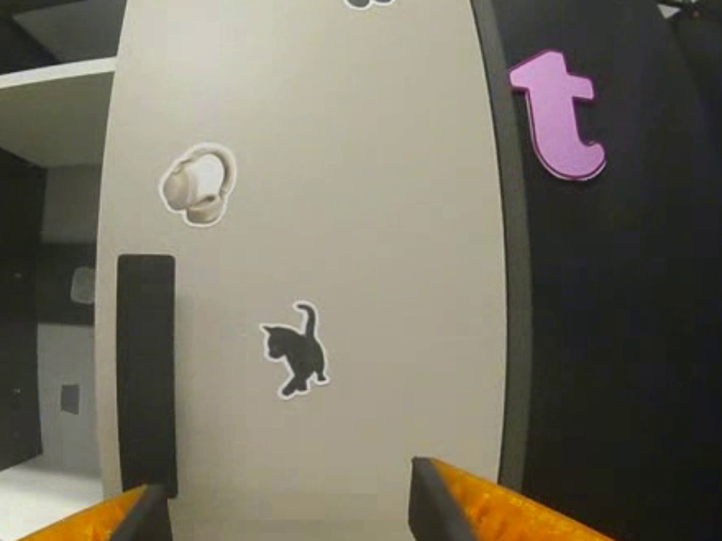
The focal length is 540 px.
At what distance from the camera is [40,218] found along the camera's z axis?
58.4 centimetres

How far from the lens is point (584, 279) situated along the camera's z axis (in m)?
0.810

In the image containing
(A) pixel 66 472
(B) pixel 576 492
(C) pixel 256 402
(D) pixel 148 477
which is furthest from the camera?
(B) pixel 576 492

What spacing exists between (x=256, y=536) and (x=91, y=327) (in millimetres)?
433

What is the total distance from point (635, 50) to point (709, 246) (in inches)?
18.35

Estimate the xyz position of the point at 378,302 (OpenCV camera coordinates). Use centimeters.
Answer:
(1.0, 2.1, 30.1)

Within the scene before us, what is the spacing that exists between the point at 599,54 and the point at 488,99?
758mm

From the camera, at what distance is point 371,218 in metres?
0.307

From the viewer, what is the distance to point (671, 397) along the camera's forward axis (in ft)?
2.622

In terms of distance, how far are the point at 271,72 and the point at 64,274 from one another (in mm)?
452

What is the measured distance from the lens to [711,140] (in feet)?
2.809

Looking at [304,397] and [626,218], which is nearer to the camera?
[304,397]

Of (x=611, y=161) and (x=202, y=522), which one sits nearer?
(x=202, y=522)

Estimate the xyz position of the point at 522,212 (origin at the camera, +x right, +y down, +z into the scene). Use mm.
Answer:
(106, -42, 326)

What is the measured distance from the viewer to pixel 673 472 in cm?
78.8

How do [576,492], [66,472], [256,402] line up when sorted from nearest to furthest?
[256,402], [66,472], [576,492]

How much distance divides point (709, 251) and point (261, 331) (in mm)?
901

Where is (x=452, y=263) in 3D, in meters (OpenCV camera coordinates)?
(0.055, -0.005, 0.310)

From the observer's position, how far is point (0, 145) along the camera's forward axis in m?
0.478

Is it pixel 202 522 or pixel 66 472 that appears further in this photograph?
pixel 66 472

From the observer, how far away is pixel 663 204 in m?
0.835

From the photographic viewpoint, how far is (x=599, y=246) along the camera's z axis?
2.686 feet

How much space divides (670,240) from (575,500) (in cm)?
53.9
